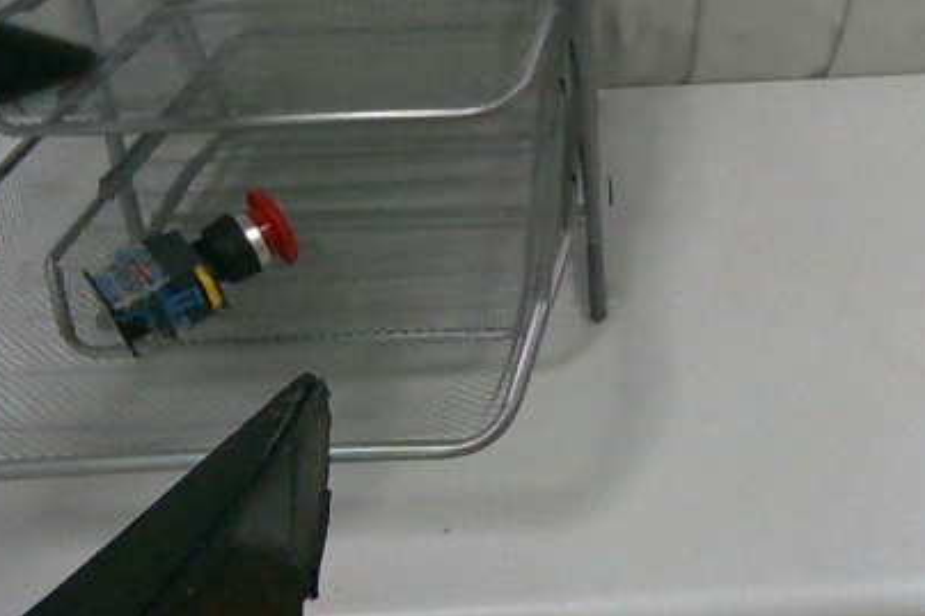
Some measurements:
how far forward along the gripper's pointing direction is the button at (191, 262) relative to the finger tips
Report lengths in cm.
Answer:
about 23.3 centimetres
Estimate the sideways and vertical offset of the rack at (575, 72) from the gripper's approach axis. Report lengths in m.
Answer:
left by 0.018 metres; down by 0.125 metres
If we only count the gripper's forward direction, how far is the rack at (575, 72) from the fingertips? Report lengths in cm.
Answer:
about 36.8 centimetres
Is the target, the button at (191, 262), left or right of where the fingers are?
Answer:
left
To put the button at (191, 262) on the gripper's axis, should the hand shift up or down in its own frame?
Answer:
down
